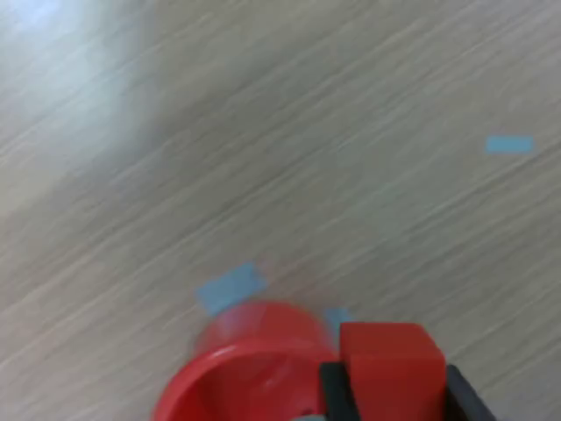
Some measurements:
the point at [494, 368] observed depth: 29.1cm
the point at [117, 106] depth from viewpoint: 26.0cm
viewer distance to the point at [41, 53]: 25.5cm
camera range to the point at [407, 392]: 13.4cm
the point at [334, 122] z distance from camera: 26.6cm
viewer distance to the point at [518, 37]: 26.3cm
